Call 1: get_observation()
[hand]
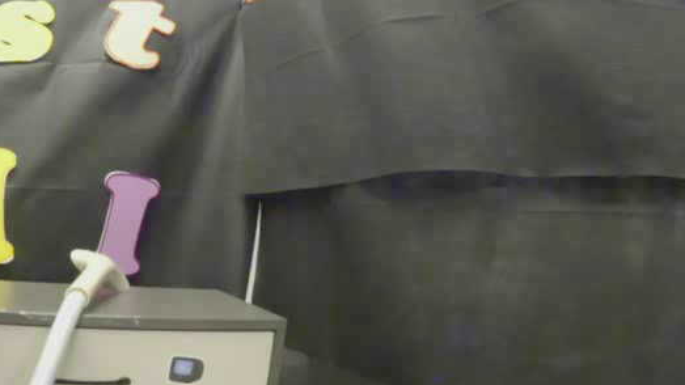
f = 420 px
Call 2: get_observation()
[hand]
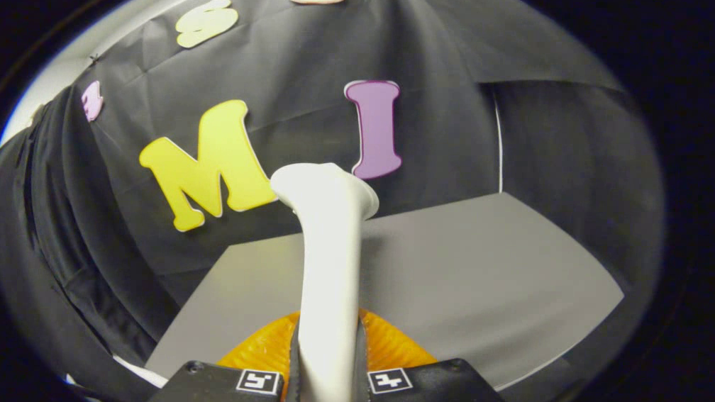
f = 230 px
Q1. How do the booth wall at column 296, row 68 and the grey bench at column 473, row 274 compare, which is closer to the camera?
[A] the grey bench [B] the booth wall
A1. [A]

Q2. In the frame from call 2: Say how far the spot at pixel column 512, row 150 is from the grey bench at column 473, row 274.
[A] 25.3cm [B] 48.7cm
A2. [B]

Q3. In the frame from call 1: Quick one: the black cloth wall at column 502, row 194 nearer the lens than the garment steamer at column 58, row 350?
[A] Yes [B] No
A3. [B]

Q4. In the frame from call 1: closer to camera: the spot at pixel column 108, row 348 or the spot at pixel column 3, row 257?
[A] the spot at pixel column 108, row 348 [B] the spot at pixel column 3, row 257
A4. [A]

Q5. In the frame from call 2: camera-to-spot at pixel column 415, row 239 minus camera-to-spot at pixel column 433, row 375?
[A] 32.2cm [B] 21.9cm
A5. [B]

